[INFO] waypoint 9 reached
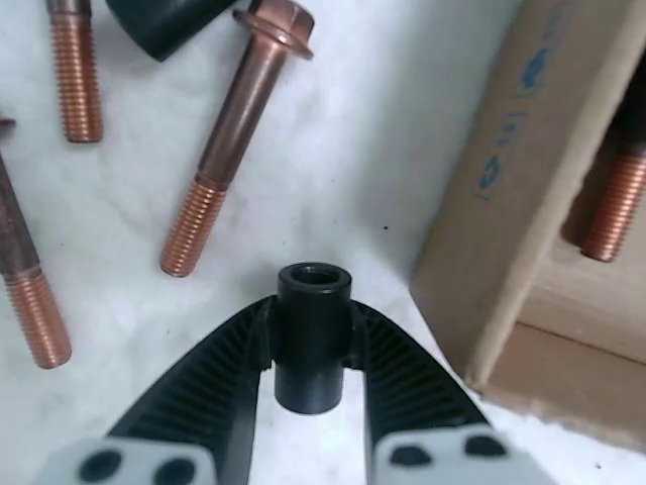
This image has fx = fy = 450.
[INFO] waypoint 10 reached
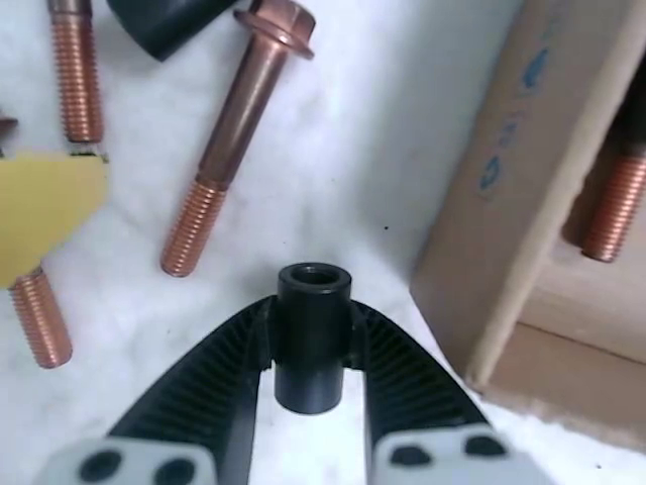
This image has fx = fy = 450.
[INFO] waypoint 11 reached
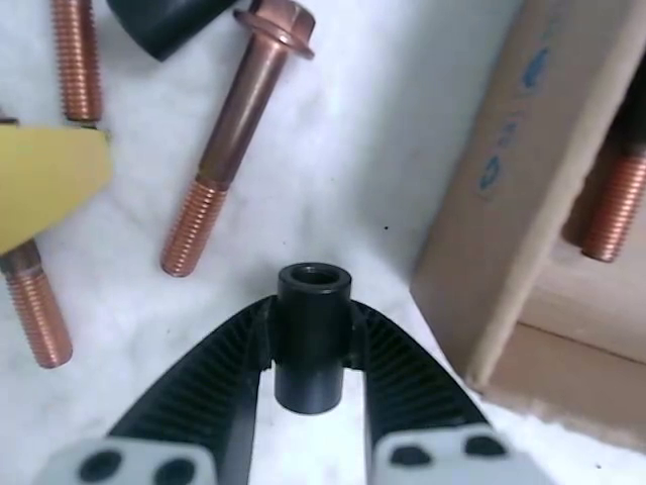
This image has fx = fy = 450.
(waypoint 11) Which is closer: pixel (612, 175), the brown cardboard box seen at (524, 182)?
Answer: The brown cardboard box seen at (524, 182) is nearer the lens.
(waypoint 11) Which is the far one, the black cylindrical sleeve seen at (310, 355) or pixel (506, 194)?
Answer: The black cylindrical sleeve seen at (310, 355) is farther.
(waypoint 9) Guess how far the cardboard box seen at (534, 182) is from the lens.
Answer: It's about 8.2 centimetres away.
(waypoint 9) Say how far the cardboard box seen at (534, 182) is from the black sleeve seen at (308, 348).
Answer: Close to 6.5 centimetres.
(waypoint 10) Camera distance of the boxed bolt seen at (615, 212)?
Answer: Roughly 12.1 centimetres from the viewpoint.
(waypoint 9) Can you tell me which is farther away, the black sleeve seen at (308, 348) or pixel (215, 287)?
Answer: I'd go with pixel (215, 287).
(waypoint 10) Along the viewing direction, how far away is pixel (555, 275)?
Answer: Its depth is about 13.3 centimetres.
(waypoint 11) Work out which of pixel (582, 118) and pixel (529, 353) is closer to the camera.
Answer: The closer one is pixel (582, 118).
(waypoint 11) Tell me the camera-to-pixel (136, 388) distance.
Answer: Its depth is about 14.5 centimetres.
